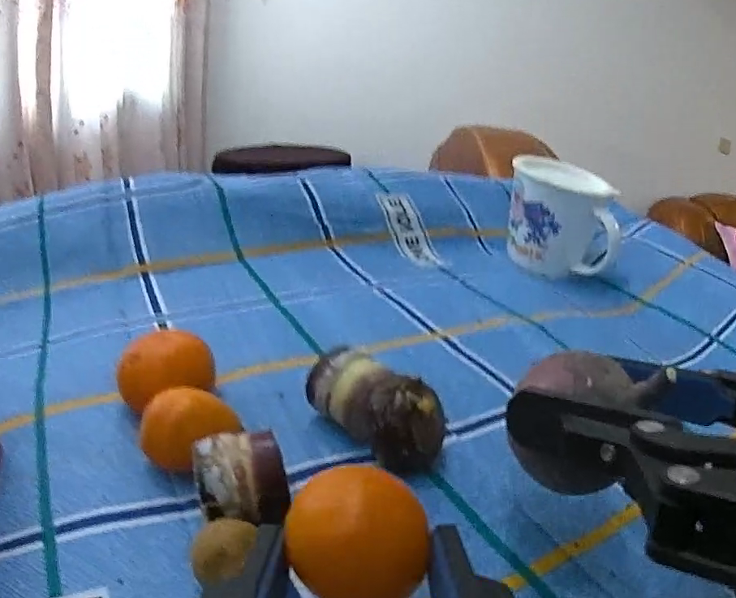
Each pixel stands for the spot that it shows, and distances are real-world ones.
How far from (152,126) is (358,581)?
2.160m

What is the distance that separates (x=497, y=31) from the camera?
2.198 metres

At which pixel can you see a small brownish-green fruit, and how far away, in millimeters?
(224, 550), 128 millimeters

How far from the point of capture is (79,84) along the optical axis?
1.364 m

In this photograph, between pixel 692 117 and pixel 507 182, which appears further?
pixel 692 117

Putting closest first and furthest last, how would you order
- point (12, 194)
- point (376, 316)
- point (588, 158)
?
point (376, 316)
point (12, 194)
point (588, 158)

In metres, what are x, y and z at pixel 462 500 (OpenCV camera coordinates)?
(0.038, 0.079, 0.183)

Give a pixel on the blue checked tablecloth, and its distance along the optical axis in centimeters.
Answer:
[291,266], 38.1 centimeters

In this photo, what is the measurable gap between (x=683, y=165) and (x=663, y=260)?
2.600 meters

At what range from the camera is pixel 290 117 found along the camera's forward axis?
2.429 metres

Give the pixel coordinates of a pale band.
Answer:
[350,383]

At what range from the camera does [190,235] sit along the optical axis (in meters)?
0.380

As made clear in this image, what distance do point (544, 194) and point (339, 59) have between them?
2.231m

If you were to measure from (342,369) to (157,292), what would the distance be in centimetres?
18.4

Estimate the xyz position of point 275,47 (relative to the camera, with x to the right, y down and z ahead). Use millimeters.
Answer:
(-448, -1316, 2287)

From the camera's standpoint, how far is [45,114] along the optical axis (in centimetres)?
120.0

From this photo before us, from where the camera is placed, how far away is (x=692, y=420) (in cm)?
14.6

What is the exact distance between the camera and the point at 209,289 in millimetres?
338

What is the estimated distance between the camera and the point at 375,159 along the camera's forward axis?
2.507m

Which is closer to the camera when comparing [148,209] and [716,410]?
[716,410]
